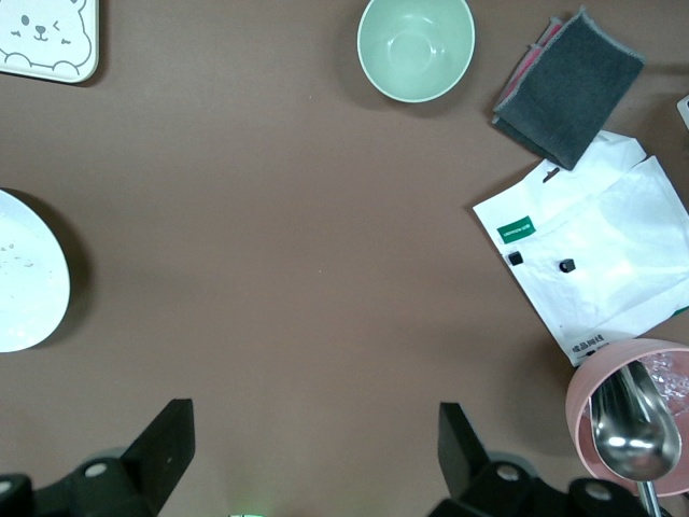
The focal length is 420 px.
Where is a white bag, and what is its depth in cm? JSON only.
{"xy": [610, 215], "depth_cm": 51.4}
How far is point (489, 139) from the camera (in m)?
0.50
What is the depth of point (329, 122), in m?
0.50
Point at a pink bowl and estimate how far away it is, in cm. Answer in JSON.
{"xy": [618, 354], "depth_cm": 49.0}
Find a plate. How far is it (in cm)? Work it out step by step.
Pixel: (34, 274)
Opposite edges: (34, 213), (34, 344)
Apparent size = 344 − 213 = 131 px
Actual size ≈ 17.4 cm
Depth = focal length × actual size / apparent size = 420 × 17.4 / 131 = 55.8 cm
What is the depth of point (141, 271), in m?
0.55
